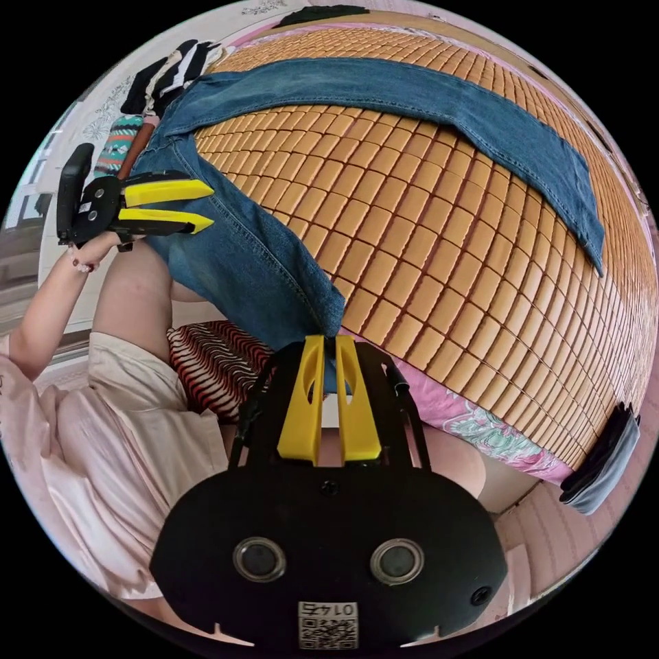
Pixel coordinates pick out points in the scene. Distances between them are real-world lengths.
Measure how far pixel (x=381, y=447) and pixel (x=370, y=408) are from each other. -> 1.7 cm
Between pixel (x=353, y=412) and pixel (x=390, y=445), how far is it? -> 1.9 cm
What depth does the camera see pixel (x=353, y=412) at? -> 7.2 cm
What's the depth of pixel (x=370, y=408) in this frame? -> 7.2 cm
